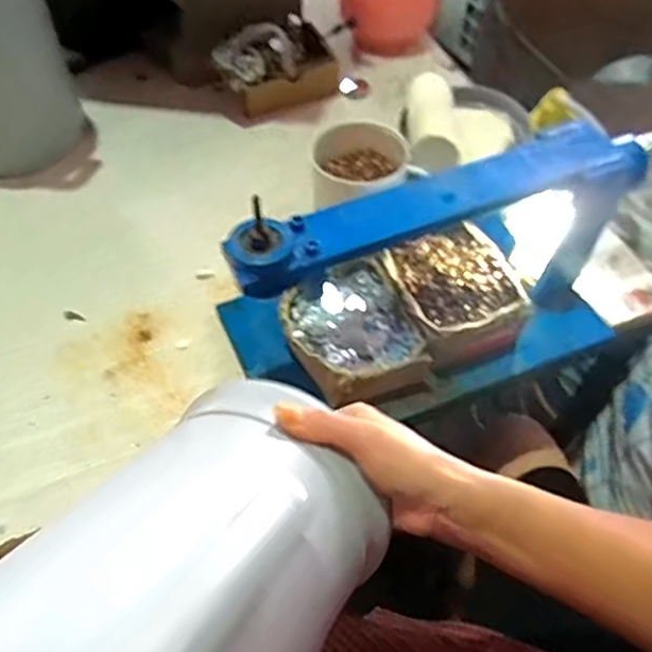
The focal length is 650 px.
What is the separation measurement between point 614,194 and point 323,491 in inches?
15.85

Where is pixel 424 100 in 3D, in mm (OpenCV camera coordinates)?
(117, -271, 801)

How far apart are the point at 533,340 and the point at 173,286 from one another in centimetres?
38.7

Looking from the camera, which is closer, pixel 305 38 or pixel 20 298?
pixel 20 298

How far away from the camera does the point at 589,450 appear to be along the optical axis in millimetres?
804

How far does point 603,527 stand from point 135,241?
585mm

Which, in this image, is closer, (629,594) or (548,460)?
(629,594)

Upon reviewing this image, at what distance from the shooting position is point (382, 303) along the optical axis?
2.133 feet

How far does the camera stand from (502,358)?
63.5 cm

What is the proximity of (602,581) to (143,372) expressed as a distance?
17.72 inches

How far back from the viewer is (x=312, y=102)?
2.958 ft

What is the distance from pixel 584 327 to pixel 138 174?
0.56m

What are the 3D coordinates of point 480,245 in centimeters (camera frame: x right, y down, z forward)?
(15.6, -8.1, 67.1)

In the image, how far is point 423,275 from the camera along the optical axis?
0.65 meters

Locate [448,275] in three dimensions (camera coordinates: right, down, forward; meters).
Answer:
(0.120, -0.049, 0.648)

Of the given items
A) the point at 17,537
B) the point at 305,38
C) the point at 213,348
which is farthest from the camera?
the point at 305,38

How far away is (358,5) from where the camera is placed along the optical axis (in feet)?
3.10

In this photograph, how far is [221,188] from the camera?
2.700 feet

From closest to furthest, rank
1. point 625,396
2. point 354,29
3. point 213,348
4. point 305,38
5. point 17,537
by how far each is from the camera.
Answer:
point 17,537, point 213,348, point 625,396, point 305,38, point 354,29

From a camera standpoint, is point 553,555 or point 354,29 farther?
point 354,29

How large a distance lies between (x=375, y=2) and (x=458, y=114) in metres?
0.25

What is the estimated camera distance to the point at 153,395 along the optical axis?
0.64m

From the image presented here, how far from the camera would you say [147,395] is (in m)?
0.64
